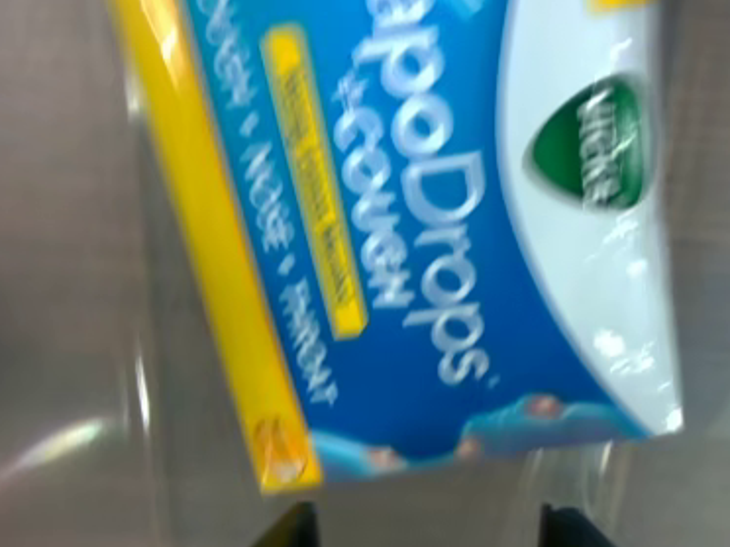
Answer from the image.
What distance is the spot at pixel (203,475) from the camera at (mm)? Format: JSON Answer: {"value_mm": 162}
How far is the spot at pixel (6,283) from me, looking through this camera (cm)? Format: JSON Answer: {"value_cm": 15.2}
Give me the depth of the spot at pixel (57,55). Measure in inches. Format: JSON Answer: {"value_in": 5.4}
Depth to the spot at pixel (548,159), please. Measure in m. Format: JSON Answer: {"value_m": 0.093}
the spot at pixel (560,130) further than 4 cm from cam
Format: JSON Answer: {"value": true}
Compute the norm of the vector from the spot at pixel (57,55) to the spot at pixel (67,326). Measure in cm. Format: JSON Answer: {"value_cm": 5.8}
